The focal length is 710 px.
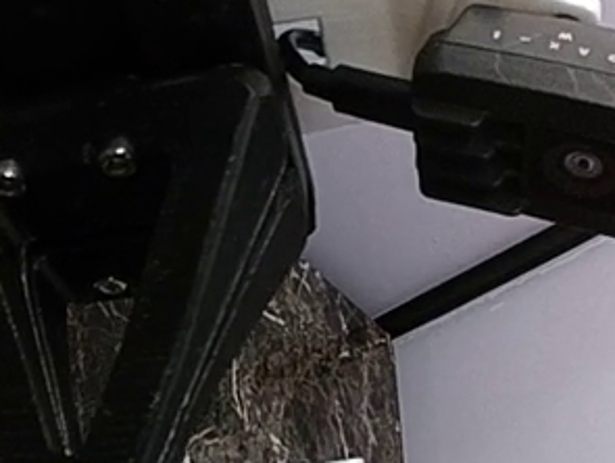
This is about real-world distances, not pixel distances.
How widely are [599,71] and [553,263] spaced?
0.868 m

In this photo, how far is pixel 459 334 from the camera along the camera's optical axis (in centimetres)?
96.1

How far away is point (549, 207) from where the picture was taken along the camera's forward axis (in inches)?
5.22

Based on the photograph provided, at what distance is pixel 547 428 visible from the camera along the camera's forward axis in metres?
0.782

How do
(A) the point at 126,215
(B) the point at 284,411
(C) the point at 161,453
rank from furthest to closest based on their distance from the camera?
(B) the point at 284,411, (A) the point at 126,215, (C) the point at 161,453

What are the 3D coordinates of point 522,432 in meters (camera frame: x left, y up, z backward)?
(-0.259, -0.233, -0.801)

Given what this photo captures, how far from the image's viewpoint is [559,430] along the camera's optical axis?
770 mm

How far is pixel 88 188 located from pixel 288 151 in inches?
1.48

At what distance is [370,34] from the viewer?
139 mm

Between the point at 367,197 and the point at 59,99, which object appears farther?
the point at 367,197

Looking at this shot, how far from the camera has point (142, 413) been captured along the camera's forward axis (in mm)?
99

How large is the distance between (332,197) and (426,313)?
0.792 feet

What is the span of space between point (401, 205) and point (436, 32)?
0.785m

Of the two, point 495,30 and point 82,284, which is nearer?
point 495,30

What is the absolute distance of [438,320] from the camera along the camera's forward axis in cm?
100.2

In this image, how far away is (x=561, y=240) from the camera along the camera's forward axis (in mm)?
917

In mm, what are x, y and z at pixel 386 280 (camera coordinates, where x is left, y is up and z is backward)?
(-111, -68, -999)

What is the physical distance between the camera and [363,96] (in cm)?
13.6

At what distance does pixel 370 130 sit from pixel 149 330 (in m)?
0.737

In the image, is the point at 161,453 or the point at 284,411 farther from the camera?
the point at 284,411

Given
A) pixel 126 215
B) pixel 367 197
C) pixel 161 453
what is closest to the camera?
pixel 161 453

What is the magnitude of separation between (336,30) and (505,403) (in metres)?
0.780

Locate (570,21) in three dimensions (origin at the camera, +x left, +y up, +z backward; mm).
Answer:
(-47, 38, -120)
